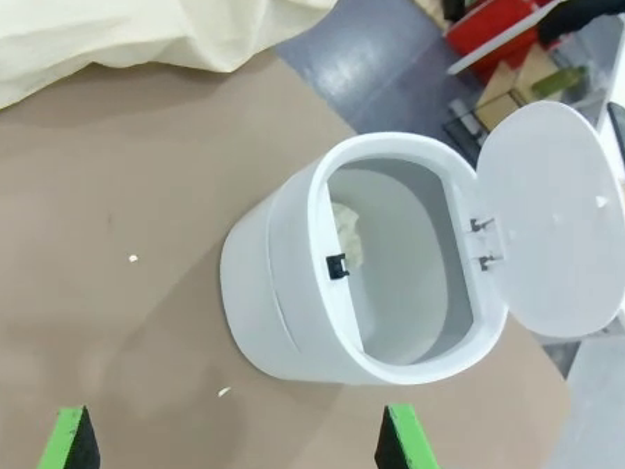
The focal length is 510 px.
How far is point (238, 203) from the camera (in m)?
0.363
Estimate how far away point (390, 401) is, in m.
0.397
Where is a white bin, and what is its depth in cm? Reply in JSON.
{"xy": [379, 266], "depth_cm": 36.8}
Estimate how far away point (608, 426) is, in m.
1.467
